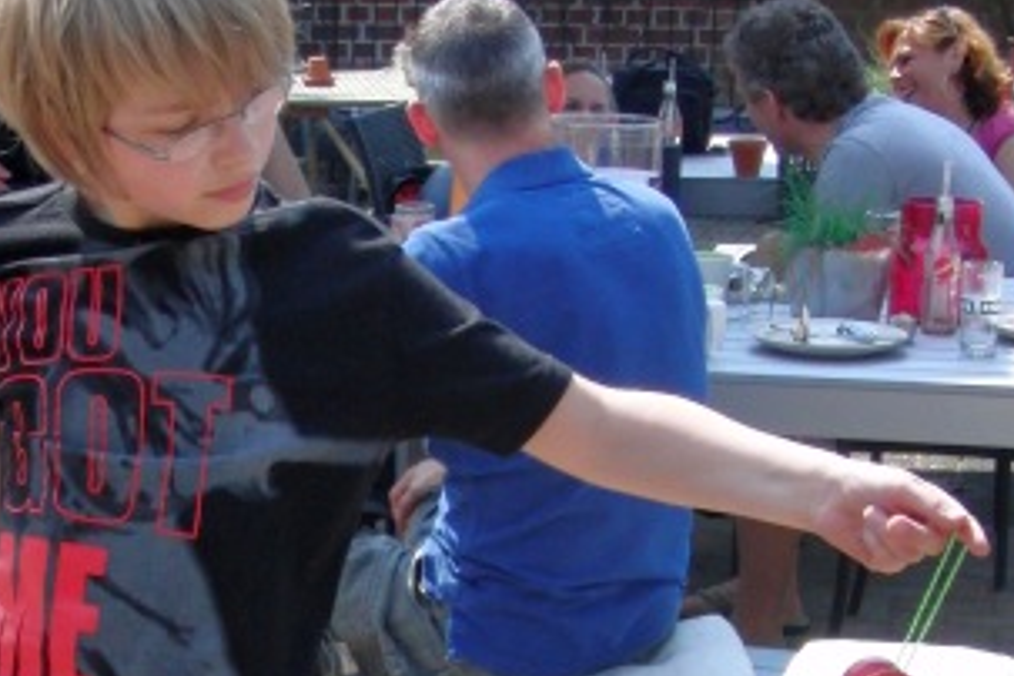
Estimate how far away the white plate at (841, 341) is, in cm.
461.3
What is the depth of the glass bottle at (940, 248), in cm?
481.2
